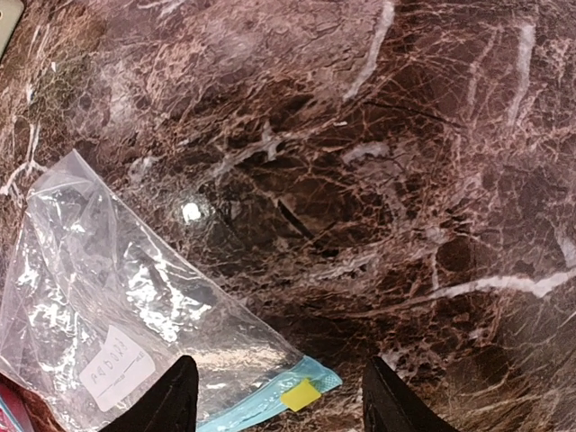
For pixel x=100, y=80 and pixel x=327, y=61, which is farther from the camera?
pixel x=100, y=80

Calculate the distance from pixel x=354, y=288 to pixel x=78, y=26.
19.0 cm

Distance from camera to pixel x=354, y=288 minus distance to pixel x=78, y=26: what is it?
-2.5 cm

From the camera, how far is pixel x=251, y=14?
9.8 cm

